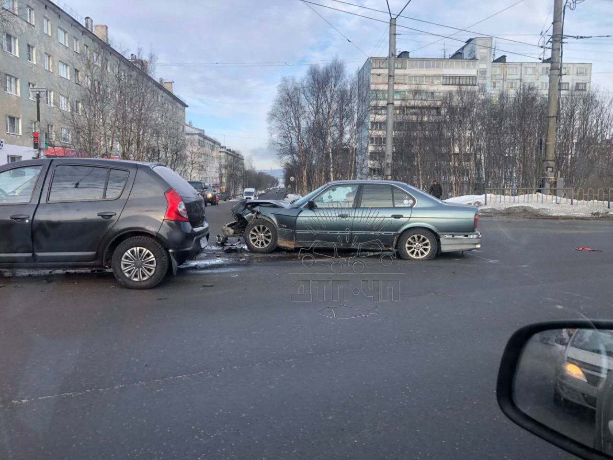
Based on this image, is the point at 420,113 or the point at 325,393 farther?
the point at 420,113

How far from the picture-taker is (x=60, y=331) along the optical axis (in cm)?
458

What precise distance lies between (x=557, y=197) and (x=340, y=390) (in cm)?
2326

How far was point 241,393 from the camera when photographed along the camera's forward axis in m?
3.30

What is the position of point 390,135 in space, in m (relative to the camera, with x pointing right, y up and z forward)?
(3.77, 4.25, 20.33)

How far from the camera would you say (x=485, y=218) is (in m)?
20.7

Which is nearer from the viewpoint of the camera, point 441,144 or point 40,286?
point 40,286

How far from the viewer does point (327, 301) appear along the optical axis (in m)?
5.88

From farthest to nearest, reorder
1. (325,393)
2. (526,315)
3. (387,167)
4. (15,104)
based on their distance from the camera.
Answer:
(15,104), (387,167), (526,315), (325,393)

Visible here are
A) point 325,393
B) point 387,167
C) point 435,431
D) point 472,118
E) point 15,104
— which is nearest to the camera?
point 435,431

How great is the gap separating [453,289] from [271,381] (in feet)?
12.6

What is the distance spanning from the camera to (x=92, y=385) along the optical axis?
135 inches

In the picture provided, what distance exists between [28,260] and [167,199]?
209 cm

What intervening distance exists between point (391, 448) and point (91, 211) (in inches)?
206

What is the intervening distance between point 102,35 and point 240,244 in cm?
5017

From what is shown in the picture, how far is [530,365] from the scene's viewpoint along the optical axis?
70.3 inches

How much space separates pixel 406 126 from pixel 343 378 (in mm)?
44820

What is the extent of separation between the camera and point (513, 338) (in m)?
1.84

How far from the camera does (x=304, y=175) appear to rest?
5062 centimetres

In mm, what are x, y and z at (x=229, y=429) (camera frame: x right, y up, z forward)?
(-485, -1249, 2826)

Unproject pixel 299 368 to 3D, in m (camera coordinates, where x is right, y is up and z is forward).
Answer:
(-0.06, -1.15, 3.74)

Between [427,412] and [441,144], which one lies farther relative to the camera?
[441,144]

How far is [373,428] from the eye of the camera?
9.35 ft
